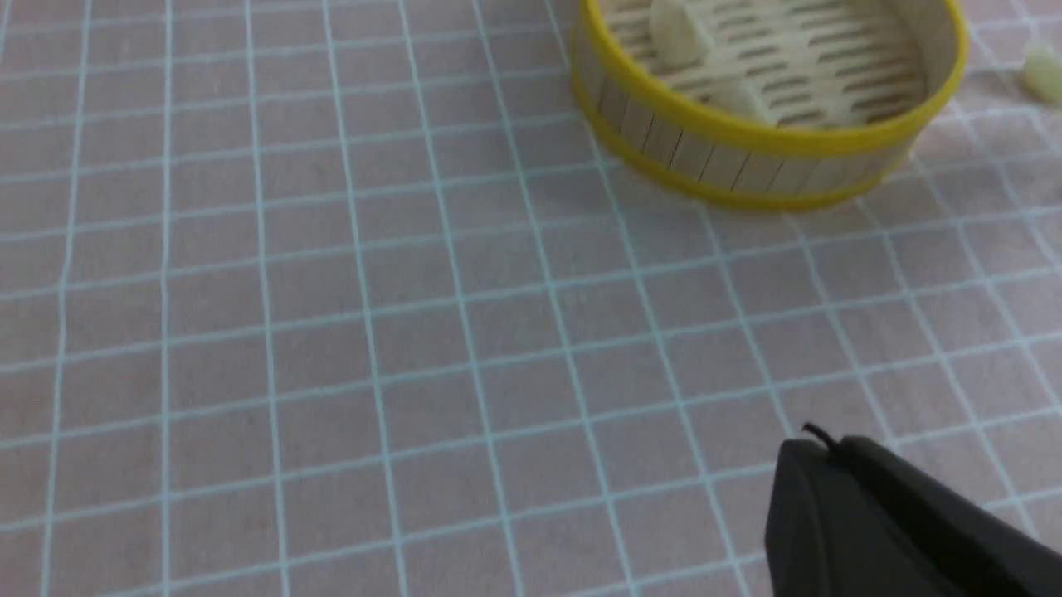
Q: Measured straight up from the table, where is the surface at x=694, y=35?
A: 0.048 metres
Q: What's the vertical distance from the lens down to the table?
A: 0.342 metres
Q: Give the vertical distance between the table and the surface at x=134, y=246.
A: 0.000 metres
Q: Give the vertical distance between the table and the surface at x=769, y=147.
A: 0.056 metres
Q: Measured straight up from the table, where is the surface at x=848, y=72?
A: 0.033 metres
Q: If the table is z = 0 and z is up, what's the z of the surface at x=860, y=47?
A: 0.034 metres
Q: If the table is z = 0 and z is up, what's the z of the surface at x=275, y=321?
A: 0.000 metres
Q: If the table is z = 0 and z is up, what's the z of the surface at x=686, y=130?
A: 0.051 metres
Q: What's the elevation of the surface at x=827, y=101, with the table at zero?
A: 0.032 metres
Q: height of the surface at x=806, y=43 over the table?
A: 0.031 metres
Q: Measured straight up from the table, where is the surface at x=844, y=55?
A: 0.032 metres
